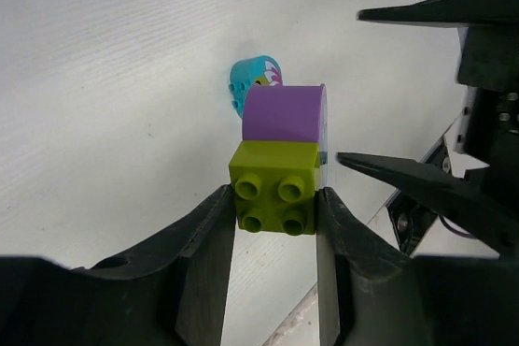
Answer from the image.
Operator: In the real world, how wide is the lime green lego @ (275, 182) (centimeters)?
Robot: I'd put it at 3.0 cm.
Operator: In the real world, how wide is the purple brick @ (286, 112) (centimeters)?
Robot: I'd put it at 3.2 cm.
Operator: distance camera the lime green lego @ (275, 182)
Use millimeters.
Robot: That's 132 mm.
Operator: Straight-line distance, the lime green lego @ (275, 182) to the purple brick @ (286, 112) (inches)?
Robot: Roughly 1.1 in.
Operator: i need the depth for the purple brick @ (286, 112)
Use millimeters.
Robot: Roughly 143 mm from the viewpoint.
